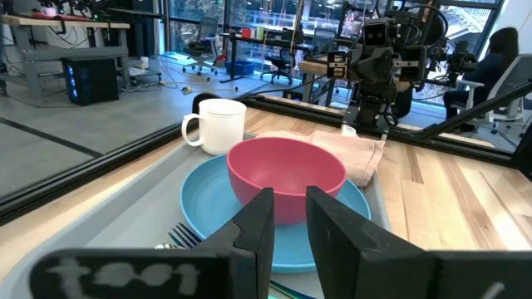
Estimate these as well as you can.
Input: does the gripper need to shift left to line up with the thin teal-handled utensil located at (185, 239)
Return a boolean.
Output: true
Input: Guess how far the thin teal-handled utensil located at (185, 239) is from the lens. (in m)
Output: 0.321 m
Input: Using the camera on the wrist, should the hand be nudged up or down to point right at the thin teal-handled utensil located at (185, 239)?
Output: down
